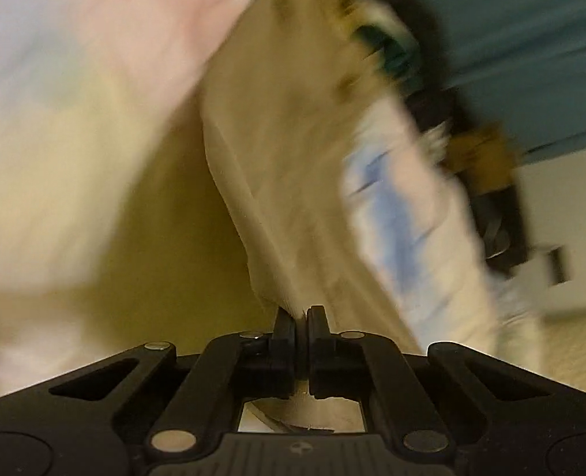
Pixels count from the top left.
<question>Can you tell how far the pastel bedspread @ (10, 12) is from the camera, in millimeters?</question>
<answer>Looking through the camera, the pastel bedspread @ (10, 12) is about 221 mm away.</answer>
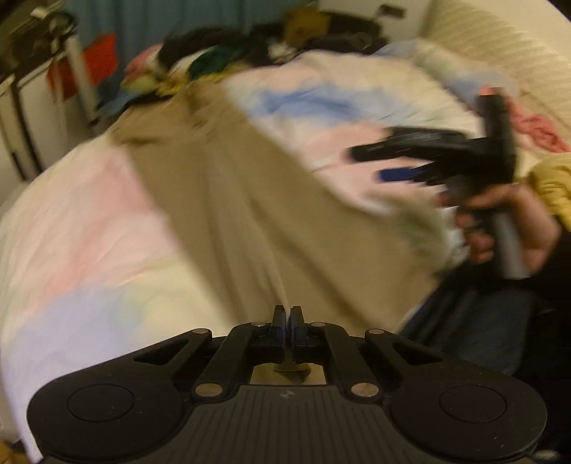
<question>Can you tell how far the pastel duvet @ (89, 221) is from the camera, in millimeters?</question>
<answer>Looking through the camera, the pastel duvet @ (89, 221) is about 316 mm away.</answer>
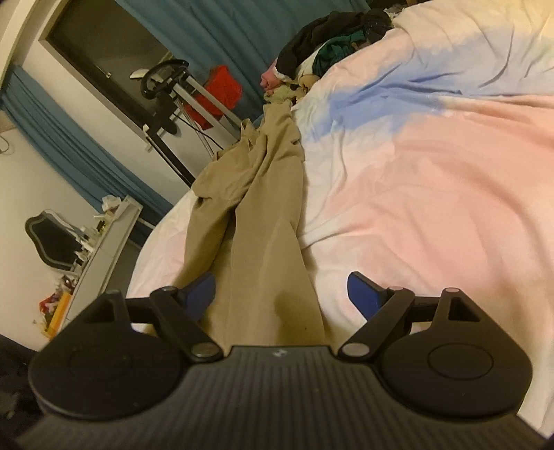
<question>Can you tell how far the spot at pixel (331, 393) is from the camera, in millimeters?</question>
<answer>Looking through the camera, the spot at pixel (331, 393) is about 44 mm away.</answer>
